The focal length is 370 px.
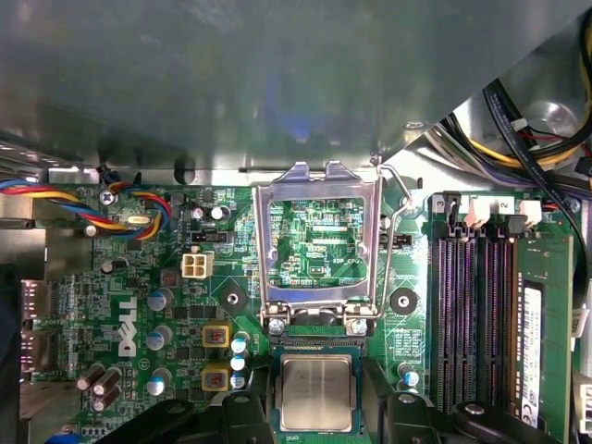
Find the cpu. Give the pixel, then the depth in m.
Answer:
[316,393], 0.153 m

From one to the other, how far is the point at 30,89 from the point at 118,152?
0.062 metres

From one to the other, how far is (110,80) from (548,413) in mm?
171

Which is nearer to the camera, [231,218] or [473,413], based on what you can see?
[473,413]

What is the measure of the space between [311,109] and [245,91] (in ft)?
0.056

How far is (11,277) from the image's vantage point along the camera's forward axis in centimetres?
10.4

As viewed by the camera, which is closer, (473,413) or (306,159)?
(473,413)

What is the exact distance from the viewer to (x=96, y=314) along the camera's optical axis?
0.526 ft

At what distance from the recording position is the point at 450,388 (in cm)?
15.8

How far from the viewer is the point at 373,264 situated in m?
0.148

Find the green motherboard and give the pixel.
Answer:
[140, 306]

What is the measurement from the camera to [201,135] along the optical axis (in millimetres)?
108

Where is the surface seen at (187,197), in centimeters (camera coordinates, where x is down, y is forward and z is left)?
(-1.3, 16.0, 4.8)

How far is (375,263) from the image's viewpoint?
14.6 cm

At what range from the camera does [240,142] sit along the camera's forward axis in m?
0.116

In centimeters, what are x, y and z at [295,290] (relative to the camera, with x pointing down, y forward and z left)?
(2.7, 15.6, 0.0)

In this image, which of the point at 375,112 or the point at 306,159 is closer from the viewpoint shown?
the point at 375,112

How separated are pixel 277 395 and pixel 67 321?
9.8cm

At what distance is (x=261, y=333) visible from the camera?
0.524 ft
